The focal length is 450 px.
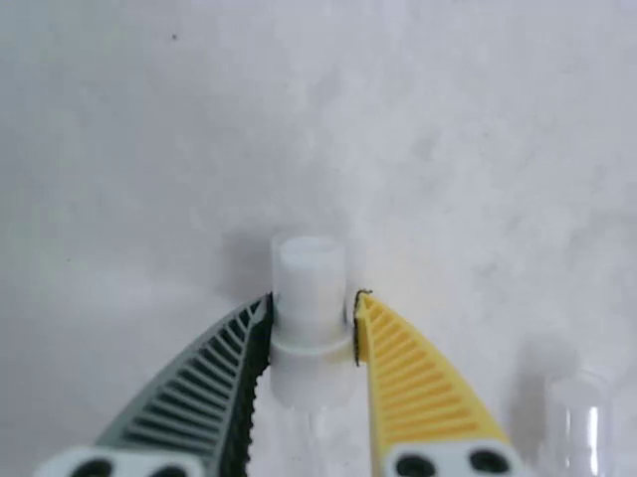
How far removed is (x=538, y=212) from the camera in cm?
12.3

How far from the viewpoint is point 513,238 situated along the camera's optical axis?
12.6cm

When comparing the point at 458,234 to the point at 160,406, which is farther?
the point at 458,234

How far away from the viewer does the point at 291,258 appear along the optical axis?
0.113 meters

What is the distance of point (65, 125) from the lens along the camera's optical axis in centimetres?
12.0

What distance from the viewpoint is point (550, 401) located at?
14.2 cm

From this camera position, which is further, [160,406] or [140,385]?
[140,385]

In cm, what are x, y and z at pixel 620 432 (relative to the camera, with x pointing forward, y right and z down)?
(14.6, 9.8, 6.3)

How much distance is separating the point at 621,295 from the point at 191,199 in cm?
12.6

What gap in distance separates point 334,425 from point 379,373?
0.059 metres

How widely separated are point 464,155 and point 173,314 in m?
0.095

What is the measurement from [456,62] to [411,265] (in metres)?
0.055

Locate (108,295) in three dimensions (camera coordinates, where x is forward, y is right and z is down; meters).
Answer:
(0.134, -0.063, 0.017)

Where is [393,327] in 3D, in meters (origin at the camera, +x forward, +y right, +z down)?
(0.111, 0.018, 0.022)

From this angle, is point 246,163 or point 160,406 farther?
point 246,163

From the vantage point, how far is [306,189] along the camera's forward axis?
0.403 feet

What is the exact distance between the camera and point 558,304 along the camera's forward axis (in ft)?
0.433

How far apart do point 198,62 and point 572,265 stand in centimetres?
11.6

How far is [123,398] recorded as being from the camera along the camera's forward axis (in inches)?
5.76

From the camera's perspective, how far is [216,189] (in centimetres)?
12.4

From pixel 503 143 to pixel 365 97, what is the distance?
3.8 centimetres
